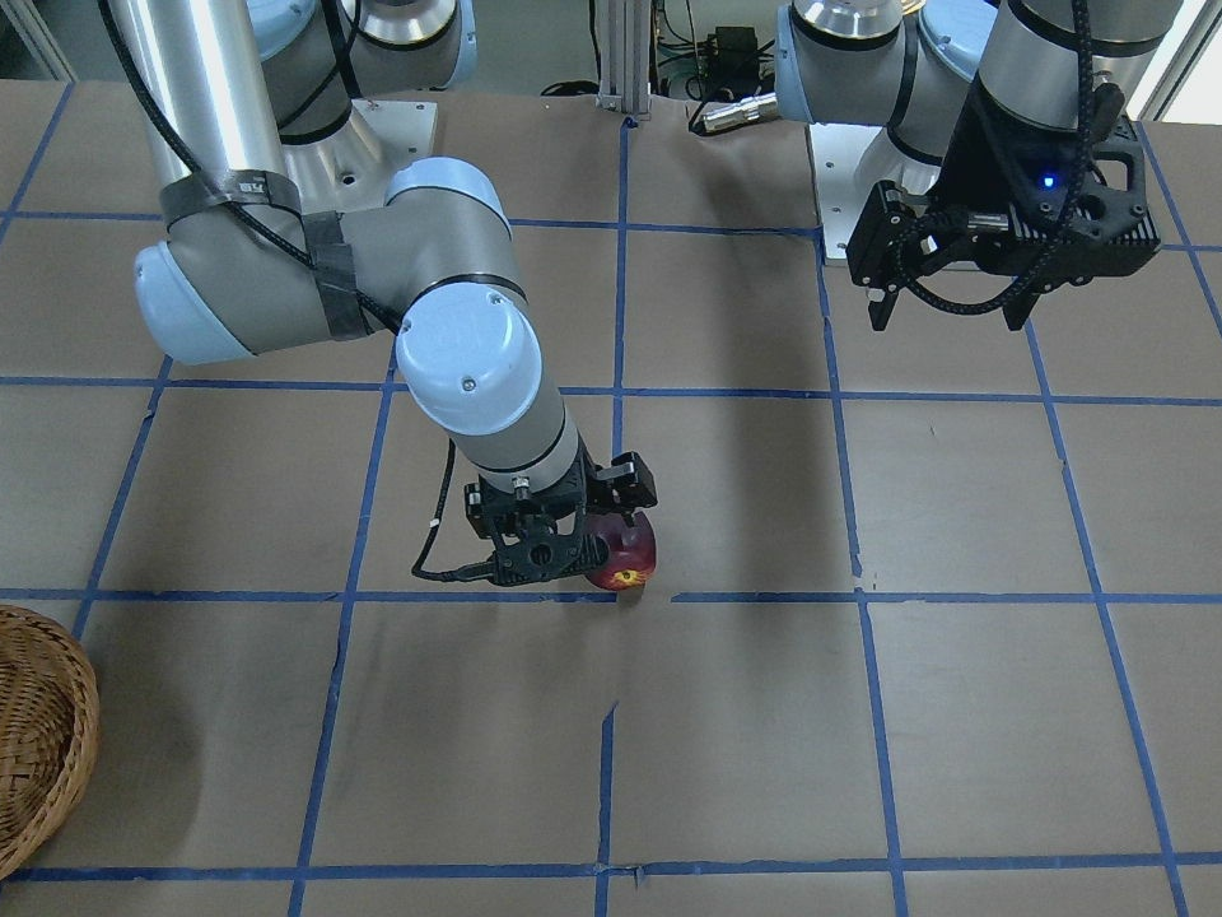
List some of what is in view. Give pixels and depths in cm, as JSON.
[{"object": "aluminium frame post", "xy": [623, 26], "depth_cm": 109.0}]
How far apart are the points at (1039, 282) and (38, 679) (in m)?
0.865
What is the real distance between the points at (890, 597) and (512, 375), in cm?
50.9
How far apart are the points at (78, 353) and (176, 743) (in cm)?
46.1
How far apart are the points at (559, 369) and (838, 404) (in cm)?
31.1
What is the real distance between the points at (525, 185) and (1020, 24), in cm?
81.3
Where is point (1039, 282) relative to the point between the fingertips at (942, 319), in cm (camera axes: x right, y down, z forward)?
4.7, -1.6, -4.3
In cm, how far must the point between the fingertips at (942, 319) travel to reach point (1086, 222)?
18.1
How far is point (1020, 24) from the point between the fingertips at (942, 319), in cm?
21.3
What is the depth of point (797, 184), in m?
1.146
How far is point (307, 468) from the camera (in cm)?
90.5
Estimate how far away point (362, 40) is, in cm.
91.0
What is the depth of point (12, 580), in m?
0.832
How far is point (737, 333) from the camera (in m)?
1.025
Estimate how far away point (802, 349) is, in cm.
101.2
